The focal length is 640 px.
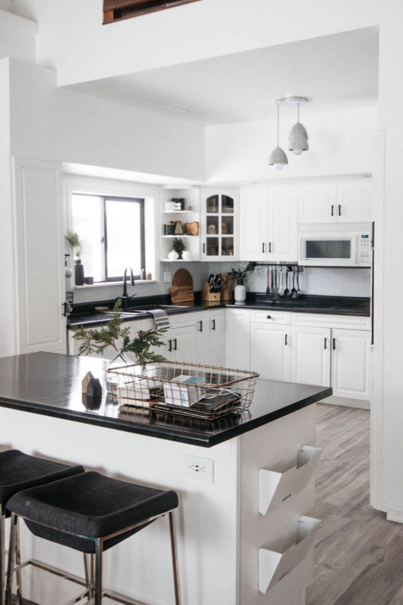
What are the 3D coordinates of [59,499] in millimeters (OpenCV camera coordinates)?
(-489, 680, 2219)

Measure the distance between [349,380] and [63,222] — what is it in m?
2.94

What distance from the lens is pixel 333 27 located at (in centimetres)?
348

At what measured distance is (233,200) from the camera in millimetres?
6727

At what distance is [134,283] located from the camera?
641 cm

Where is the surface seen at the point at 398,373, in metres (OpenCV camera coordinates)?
(1.06, 0.38, 3.46)

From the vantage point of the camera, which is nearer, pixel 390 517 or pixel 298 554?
pixel 298 554

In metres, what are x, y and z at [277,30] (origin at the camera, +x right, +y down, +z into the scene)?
(0.43, -1.55, 3.65)

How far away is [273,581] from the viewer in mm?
2369

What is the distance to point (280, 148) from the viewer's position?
559 cm

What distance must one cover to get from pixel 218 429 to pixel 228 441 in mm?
146

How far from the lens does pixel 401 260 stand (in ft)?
11.2

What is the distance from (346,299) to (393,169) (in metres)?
3.24

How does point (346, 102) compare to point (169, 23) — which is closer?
point (169, 23)

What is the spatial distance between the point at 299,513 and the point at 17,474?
3.79 ft

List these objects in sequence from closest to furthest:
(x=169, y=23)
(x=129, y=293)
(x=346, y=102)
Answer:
(x=169, y=23)
(x=346, y=102)
(x=129, y=293)

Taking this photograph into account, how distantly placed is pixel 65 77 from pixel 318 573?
12.0 ft

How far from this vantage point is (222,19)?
385cm

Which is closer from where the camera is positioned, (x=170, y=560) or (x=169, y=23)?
(x=170, y=560)

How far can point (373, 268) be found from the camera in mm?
3561

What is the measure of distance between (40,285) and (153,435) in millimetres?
2758

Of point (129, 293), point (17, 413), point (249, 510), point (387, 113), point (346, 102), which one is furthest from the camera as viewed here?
point (129, 293)

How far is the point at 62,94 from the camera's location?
187 inches
